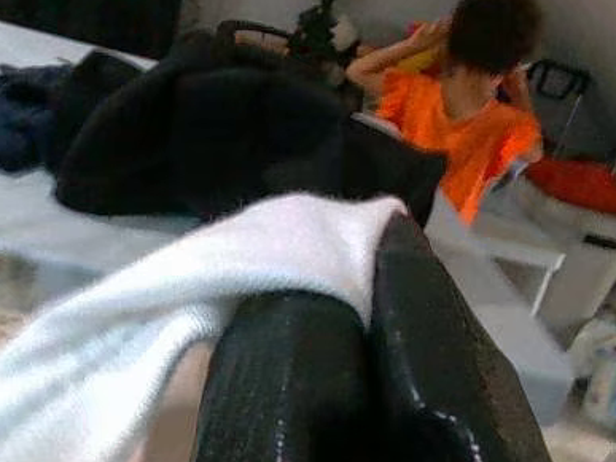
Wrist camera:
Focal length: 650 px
<question>I want to know how far point <115, 126> is from the camera. Give it in cm.</question>
<answer>44.2 cm, roughly.</answer>
<question>For this photo, is point <126, 112> or point <43, 403> closer to the camera?</question>
<answer>Point <43, 403> is closest.</answer>
<question>camera to point <142, 96> distance pls
Give it in cm.</question>
<answer>44.7 cm, roughly.</answer>
<question>Now determine: point <427, 105> or point <45, 211>, which is farther from the camera?</question>
<answer>That's point <427, 105>.</answer>
